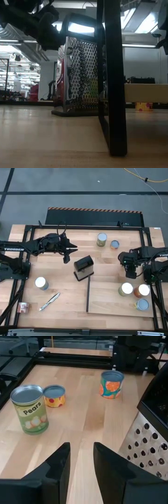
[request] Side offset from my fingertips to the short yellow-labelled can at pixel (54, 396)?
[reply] left by 4.6 centimetres
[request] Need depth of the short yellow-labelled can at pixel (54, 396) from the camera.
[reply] about 40.8 centimetres
